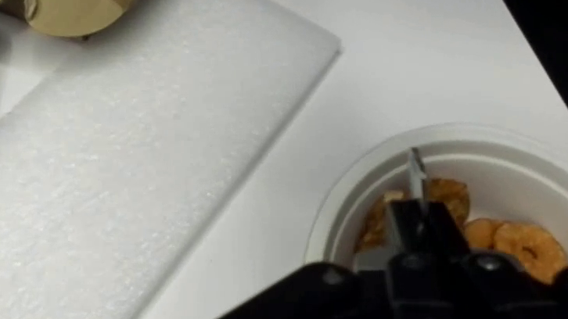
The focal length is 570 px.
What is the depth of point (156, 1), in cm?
33.4
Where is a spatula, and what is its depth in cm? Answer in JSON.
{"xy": [417, 173], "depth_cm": 22.0}
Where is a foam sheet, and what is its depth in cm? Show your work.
Position in the image: (133, 179)
Edge pixels: (31, 91), (203, 226)
Size in the image = √((203 − 31)² + (226 − 91)²) = 219 px
True size ≈ 11.4 cm
Distance from the camera = focal length × true size ÷ size in the image = 570 × 11.4 ÷ 219 = 29.7 cm
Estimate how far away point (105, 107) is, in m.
0.30
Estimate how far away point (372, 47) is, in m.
0.35
